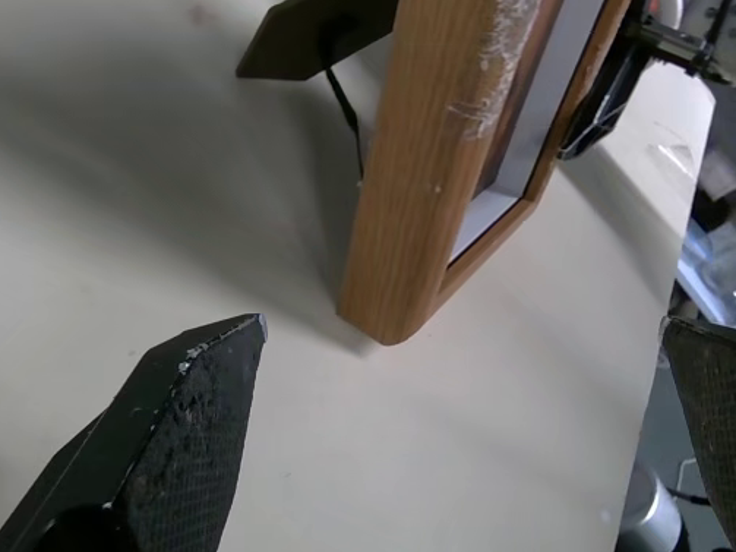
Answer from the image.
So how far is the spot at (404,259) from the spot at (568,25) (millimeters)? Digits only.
131
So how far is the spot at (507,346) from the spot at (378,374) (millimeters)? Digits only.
69
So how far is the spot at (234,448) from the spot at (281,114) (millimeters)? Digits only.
150
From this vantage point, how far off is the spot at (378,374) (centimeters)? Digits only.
18.5
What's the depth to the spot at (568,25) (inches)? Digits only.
8.7
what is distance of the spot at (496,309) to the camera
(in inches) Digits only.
9.3
